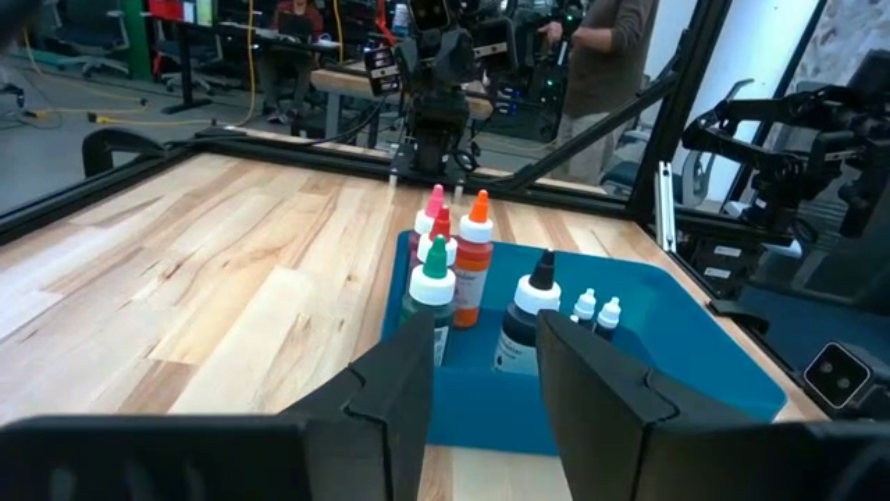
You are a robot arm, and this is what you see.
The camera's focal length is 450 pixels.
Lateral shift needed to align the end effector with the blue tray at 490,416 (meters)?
right: 0.015 meters
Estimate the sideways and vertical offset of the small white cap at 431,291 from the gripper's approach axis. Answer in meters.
left: 0.021 meters / down: 0.058 meters
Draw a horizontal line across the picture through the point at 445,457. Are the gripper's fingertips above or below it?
above
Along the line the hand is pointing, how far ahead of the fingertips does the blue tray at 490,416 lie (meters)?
0.126 meters
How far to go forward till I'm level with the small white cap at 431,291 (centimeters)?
15.2 centimeters
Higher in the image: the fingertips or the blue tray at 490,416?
the fingertips
